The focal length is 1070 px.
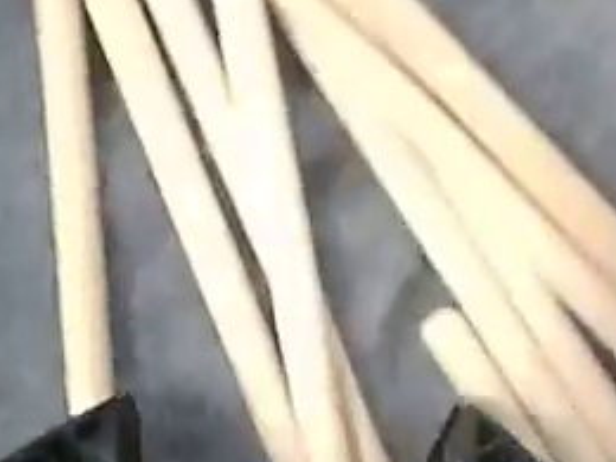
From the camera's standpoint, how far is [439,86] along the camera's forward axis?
0.142 m

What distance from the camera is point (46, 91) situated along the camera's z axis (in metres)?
0.135

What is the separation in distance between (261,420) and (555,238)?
45mm

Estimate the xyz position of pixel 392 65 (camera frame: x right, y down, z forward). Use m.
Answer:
(0.011, -0.021, 0.142)

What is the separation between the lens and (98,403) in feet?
0.413

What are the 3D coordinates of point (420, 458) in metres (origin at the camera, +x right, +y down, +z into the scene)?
(0.015, 0.030, 0.145)

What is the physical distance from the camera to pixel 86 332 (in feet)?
0.443

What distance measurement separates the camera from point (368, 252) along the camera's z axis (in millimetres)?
144

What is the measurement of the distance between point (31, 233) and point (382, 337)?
1.90 inches

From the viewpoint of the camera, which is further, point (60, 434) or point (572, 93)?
point (572, 93)

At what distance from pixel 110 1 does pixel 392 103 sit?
38 millimetres

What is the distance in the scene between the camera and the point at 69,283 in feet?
0.443

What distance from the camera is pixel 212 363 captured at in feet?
0.457

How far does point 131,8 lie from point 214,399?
0.169ft

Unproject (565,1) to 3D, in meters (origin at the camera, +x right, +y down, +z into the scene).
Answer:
(0.034, -0.030, 0.149)

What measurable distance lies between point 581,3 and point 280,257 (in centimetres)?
5.3

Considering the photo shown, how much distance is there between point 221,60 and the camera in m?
0.140

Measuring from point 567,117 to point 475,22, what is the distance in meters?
0.018

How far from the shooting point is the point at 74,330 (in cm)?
13.5
